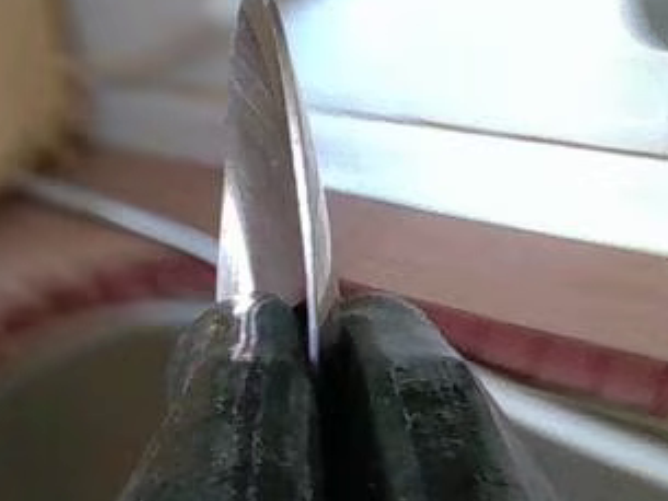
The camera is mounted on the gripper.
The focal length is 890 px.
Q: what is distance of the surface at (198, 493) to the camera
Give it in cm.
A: 6.2 cm.
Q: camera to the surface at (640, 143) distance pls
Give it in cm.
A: 32.5 cm.
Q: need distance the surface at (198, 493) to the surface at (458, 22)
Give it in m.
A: 0.294 m.
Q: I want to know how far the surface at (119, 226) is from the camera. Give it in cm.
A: 36.7 cm.
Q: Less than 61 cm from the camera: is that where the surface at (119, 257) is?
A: Yes.
